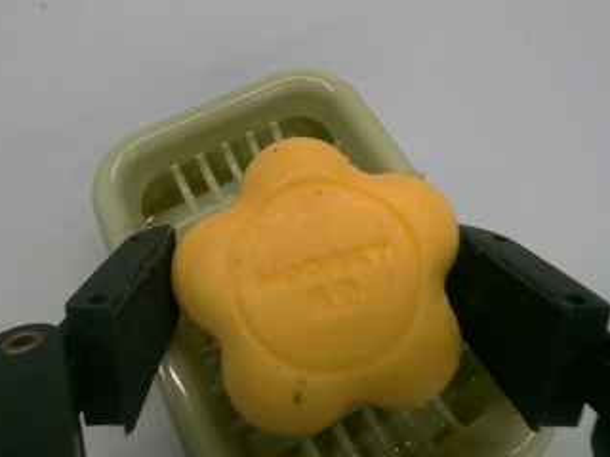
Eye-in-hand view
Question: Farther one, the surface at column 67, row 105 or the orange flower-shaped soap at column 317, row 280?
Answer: the surface at column 67, row 105

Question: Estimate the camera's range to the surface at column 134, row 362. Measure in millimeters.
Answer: 68 mm

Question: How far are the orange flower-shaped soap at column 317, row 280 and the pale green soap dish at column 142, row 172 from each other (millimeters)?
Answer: 76 mm

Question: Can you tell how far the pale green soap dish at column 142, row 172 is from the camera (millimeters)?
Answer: 120 mm

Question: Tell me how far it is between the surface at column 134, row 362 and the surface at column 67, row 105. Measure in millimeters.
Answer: 132 mm

